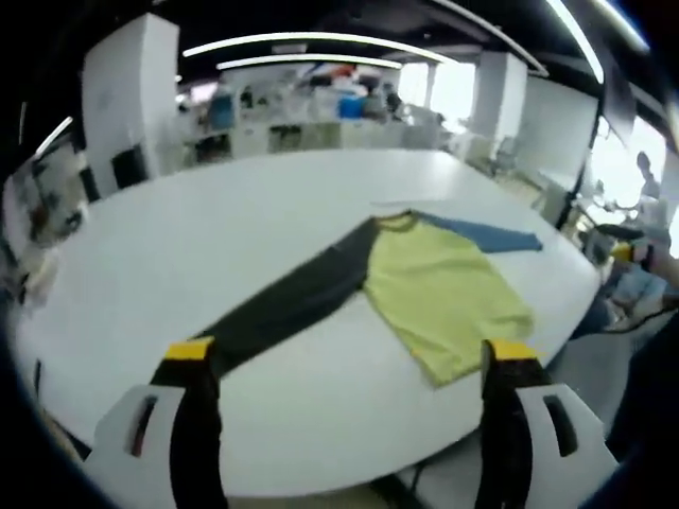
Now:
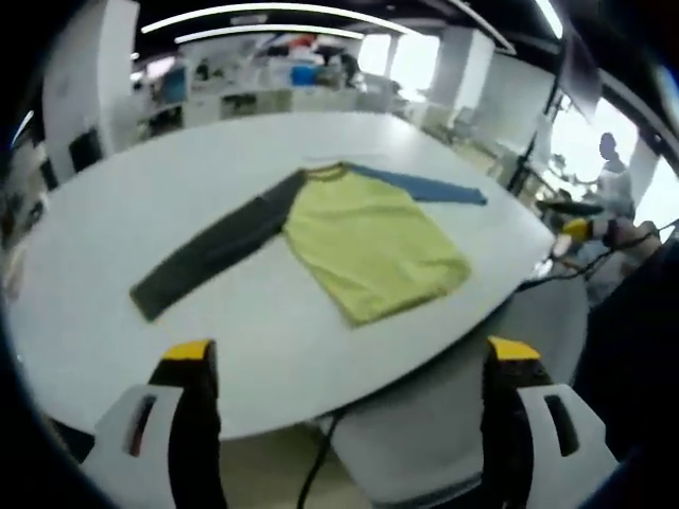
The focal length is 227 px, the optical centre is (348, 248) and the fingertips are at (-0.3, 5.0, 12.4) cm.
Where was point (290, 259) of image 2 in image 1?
[373, 319]
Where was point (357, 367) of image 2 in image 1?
[437, 424]
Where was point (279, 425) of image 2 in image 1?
[359, 481]
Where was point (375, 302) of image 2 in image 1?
[455, 363]
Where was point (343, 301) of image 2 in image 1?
[427, 362]
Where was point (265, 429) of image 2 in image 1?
[344, 485]
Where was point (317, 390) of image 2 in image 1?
[400, 447]
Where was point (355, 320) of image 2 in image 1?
[438, 380]
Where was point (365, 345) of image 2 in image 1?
[445, 403]
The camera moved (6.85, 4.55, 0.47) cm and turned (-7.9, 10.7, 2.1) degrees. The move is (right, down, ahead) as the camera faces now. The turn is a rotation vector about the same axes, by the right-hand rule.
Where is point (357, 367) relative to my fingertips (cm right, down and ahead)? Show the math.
In image 1: (437, 424)
Lens distortion: too large to triangulate
Depth by eye ≈ 25.1 cm
Right of the camera ≈ 1.1 cm
Down from the camera ≈ 14.6 cm
From the fingertips = (right, down, depth) − fingertips = (1.1, 14.6, 25.1) − (-0.3, 5.0, 12.4) = (1.4, 9.6, 12.7) cm
If I closed now, would that point be between the fingertips? no
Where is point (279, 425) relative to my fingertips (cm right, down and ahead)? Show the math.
In image 1: (359, 481)
Lens distortion: too large to triangulate
Depth by eye ≈ 18.4 cm
Right of the camera ≈ -7.6 cm
Down from the camera ≈ 19.6 cm
From the fingertips = (right, down, depth) − fingertips = (-7.6, 19.6, 18.4) − (-0.3, 5.0, 12.4) = (-7.3, 14.6, 6.0) cm
If I closed now, would that point be between the fingertips? no
